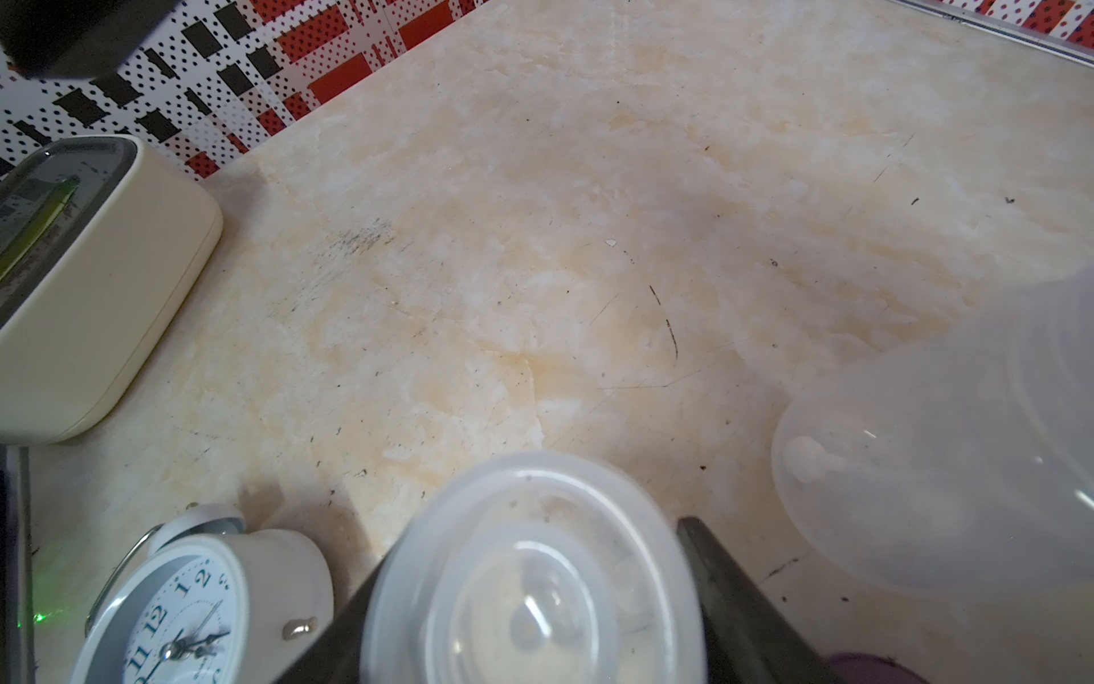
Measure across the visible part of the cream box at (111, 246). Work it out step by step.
Physical size: about 17.8 cm
Edge pixels: (111, 135), (111, 409)
Size in the image = 409 - 135 = 274 px
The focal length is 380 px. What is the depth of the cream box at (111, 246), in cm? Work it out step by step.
Depth = focal length * physical size / size in the image = 380 * 17.8 / 274 = 24.7 cm
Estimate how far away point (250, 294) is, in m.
0.285
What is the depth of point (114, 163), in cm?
25.6
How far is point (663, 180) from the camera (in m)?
0.274
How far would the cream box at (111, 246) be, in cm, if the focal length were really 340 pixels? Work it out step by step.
Depth = focal length * physical size / size in the image = 340 * 17.8 / 274 = 22.1 cm
